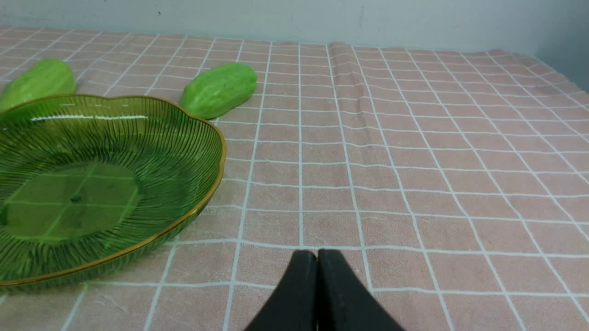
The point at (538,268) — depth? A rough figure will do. 32 centimeters
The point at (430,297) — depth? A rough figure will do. 29 centimeters
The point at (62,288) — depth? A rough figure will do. 27 centimeters
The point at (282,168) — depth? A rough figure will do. 41 centimeters
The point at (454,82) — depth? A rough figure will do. 64 centimeters
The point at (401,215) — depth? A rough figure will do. 36 centimeters
